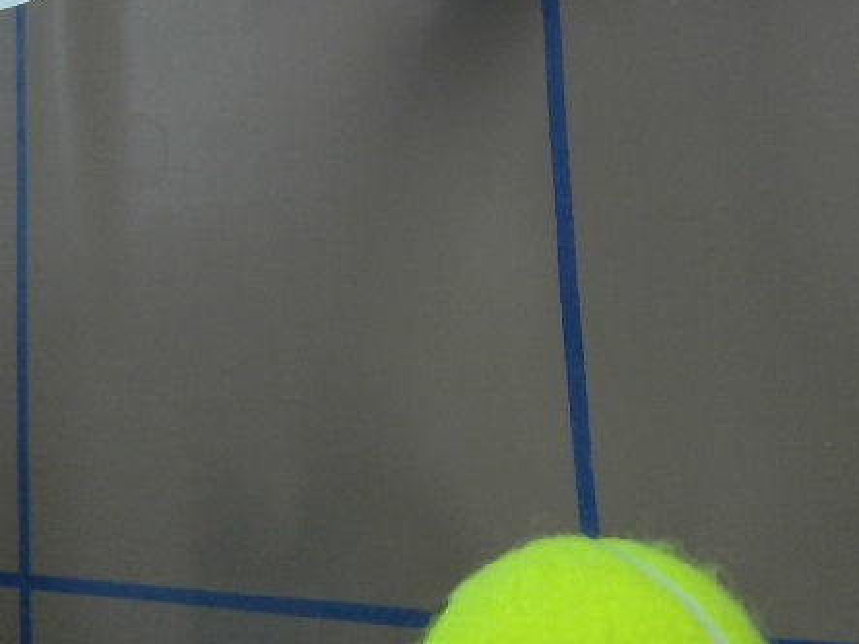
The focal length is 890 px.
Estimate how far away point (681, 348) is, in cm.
43.4
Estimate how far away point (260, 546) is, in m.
0.523
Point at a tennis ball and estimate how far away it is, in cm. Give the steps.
Position in the image: (574, 629)
Edge pixels: (427, 628), (757, 628)
Size in pixels = 757 − 427 = 330 px
Actual size ≈ 5.3 cm
Distance = focal length × actual size ÷ size in pixels = 890 × 5.3 ÷ 330 = 14.3 cm
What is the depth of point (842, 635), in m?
0.398
